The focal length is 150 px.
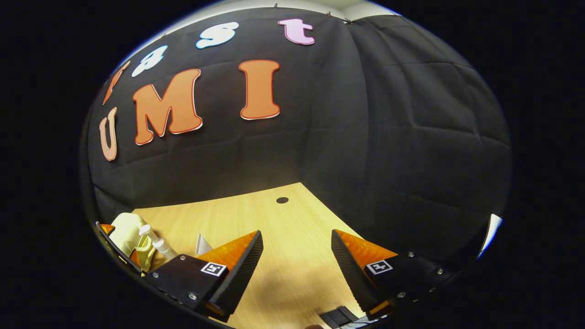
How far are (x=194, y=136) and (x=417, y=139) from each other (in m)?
0.943

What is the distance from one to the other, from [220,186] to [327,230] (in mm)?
536

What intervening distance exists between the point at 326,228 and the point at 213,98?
681 millimetres

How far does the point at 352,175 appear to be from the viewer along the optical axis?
0.768 m

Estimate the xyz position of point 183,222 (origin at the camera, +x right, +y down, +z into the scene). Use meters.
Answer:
(-0.474, 0.264, 0.466)

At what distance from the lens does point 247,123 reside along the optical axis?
0.570 meters

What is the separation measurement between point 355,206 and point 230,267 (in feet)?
2.938

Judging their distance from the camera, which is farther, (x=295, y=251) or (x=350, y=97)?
(x=350, y=97)

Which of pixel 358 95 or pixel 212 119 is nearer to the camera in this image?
pixel 212 119

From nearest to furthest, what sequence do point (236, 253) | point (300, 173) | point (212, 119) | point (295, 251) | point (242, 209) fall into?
1. point (236, 253)
2. point (295, 251)
3. point (212, 119)
4. point (242, 209)
5. point (300, 173)

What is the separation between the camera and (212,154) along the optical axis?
56.7 centimetres

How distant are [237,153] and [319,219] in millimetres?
456

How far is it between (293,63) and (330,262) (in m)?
0.871

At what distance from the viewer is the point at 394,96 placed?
480 millimetres

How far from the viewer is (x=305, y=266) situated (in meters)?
0.282

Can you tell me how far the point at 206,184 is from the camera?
620mm

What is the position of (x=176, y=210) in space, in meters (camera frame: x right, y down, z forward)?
(-0.607, 0.246, 0.552)

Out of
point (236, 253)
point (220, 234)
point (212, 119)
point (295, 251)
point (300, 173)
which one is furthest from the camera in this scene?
point (300, 173)

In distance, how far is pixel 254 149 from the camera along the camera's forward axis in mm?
636

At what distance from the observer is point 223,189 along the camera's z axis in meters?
0.667

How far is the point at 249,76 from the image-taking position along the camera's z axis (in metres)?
0.484

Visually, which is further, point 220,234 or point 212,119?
point 212,119

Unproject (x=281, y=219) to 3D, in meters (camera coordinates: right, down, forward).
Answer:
(-0.041, 0.203, 0.498)
